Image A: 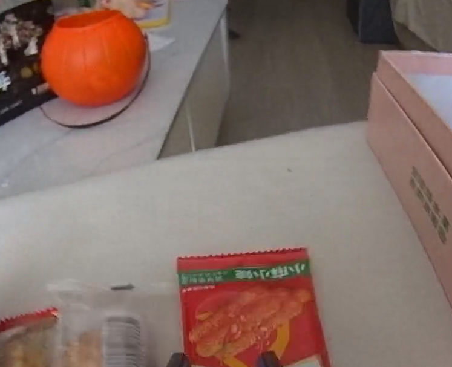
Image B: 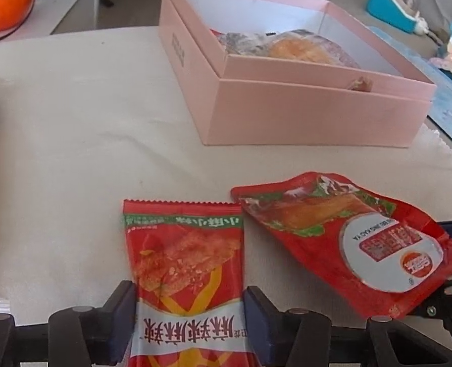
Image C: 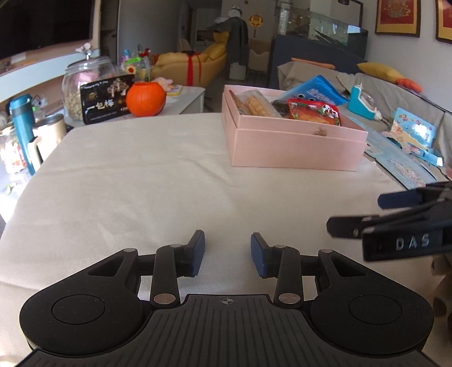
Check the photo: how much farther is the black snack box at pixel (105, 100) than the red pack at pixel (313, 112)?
36.4cm
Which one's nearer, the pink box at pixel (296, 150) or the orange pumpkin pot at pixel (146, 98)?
the pink box
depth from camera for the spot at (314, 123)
23.6cm
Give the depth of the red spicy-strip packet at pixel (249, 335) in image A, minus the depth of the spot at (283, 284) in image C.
9.1cm
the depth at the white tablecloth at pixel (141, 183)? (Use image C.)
22.0cm
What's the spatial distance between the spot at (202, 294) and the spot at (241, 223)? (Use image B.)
4.7cm
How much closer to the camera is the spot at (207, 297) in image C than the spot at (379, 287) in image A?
14.0cm
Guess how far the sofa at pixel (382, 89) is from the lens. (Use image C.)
110.2cm
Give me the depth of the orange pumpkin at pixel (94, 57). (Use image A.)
56.3cm
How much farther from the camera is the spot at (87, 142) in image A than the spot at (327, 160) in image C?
28.7cm
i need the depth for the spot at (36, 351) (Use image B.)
7.7cm
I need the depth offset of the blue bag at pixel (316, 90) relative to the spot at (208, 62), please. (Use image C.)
-141.3cm
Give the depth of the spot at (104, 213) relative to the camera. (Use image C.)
17.8cm
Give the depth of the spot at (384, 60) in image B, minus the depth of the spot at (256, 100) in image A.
-115.7cm
